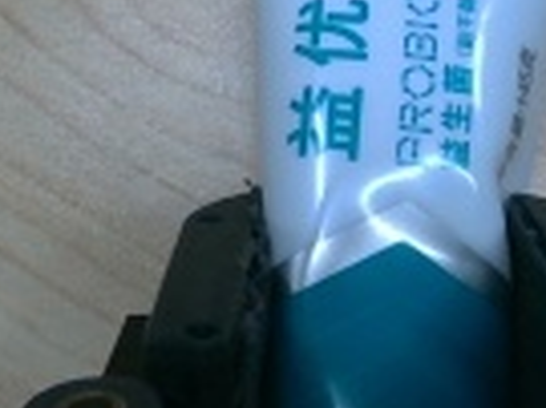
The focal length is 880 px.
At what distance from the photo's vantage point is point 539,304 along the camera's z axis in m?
0.079

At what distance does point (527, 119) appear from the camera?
0.291ft

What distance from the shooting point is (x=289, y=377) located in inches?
3.19

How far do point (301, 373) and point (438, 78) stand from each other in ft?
0.103

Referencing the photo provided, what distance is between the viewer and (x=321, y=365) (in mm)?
80

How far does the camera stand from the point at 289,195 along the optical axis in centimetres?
8.5

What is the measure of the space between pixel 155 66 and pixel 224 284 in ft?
0.155

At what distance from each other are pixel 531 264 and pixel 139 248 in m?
0.052

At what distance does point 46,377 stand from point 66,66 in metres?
0.040

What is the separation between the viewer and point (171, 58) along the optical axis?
11.5 cm

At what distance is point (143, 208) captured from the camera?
0.114 meters

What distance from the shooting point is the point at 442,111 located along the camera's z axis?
8.5 centimetres

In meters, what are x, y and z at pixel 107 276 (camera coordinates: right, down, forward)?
(-0.021, 0.009, 0.113)

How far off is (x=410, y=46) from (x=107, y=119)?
45 millimetres

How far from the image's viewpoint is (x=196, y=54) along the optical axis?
4.52 inches

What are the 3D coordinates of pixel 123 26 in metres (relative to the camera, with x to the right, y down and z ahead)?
(-0.019, -0.023, 0.115)

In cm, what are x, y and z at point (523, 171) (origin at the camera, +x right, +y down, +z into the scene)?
(2.8, -0.4, 9.7)
